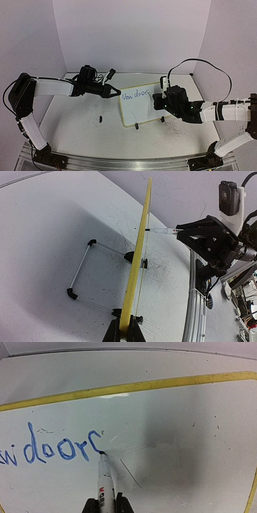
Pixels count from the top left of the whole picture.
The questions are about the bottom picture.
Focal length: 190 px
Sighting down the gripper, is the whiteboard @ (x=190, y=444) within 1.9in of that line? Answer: no
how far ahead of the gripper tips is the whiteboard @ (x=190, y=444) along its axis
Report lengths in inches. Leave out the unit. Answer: 1.7
